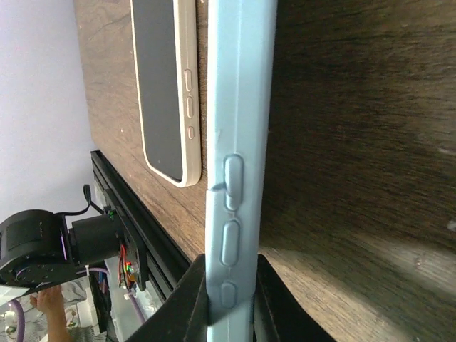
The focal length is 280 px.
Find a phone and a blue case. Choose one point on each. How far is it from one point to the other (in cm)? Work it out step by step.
Phone: at (164, 25), depth ≈ 15.1 cm
Blue case: at (241, 30), depth ≈ 4.7 cm
Offset across the image ≈ 6.7 cm
Depth offset = 15.1 − 4.7 = 10.4 cm
Total distance = √(offset across the image² + depth offset²) = √(6.7² + 10.4²) = 12.4 cm
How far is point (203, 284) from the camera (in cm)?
7.1
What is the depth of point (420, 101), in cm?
6.6
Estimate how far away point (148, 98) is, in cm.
19.1
